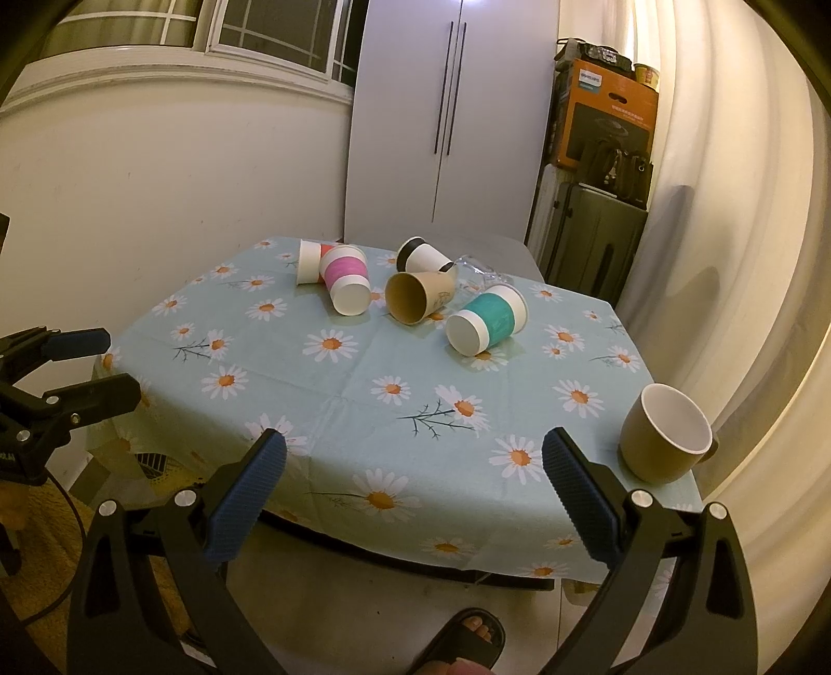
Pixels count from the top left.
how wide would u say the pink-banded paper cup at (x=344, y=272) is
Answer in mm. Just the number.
59
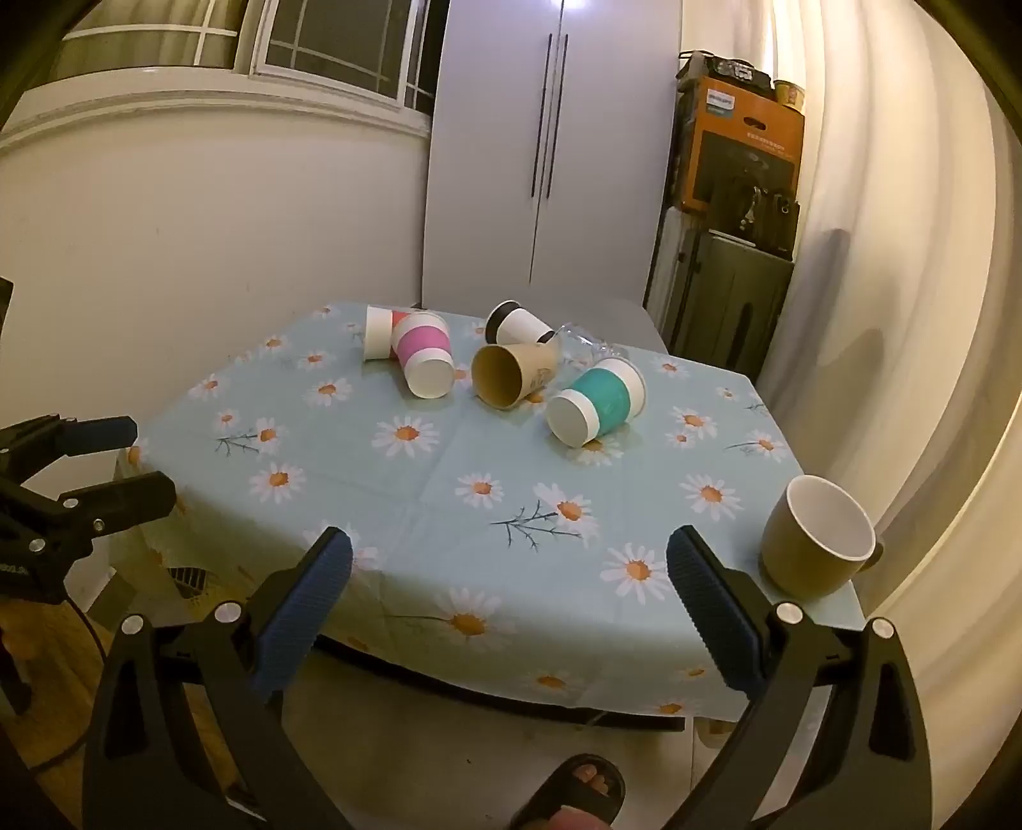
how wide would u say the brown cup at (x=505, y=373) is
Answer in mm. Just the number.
62
